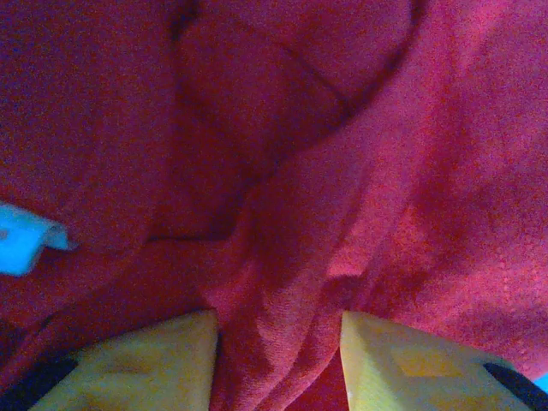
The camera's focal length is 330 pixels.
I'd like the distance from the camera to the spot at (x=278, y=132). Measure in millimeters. Looks like 85 mm.
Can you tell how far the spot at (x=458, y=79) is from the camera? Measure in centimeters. About 9.9 cm from the camera.
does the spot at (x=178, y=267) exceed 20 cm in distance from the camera No
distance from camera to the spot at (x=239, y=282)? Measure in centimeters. Close to 8.8 cm.
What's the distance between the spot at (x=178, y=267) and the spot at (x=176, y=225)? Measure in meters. I get 0.010 m.
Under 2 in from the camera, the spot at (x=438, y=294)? No
